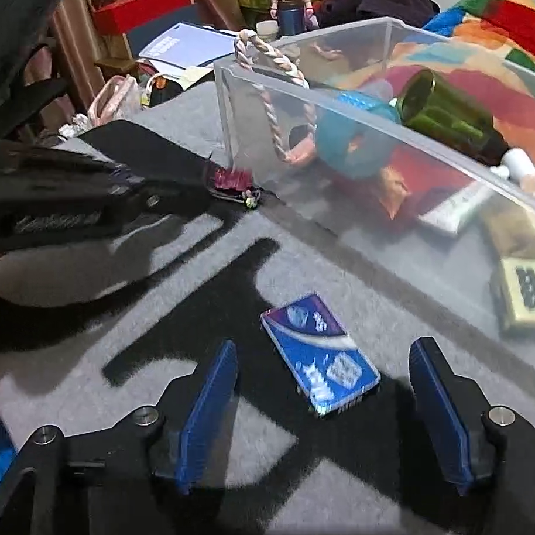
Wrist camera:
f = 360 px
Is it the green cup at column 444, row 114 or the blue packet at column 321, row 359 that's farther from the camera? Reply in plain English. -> The green cup, by depth.
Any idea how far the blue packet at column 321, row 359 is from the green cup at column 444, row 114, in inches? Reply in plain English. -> It comes to 6.1 inches.
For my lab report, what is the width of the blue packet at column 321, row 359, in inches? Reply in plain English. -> 1.1 inches
